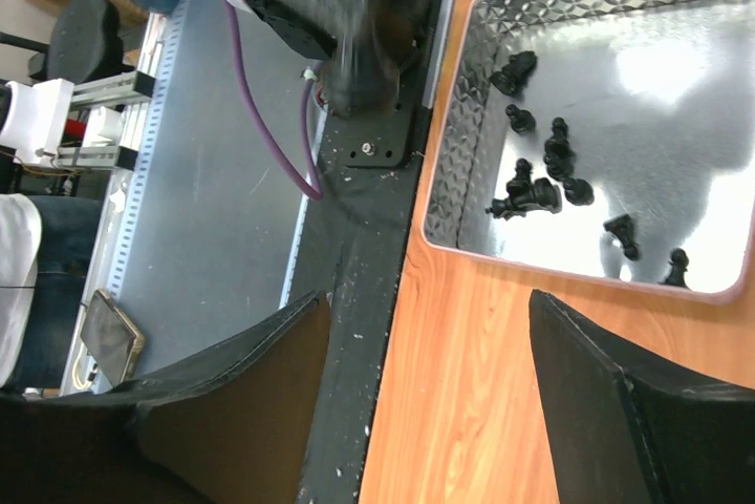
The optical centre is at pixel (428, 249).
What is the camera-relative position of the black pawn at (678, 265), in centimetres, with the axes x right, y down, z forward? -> (13.0, 0.8, 23.2)
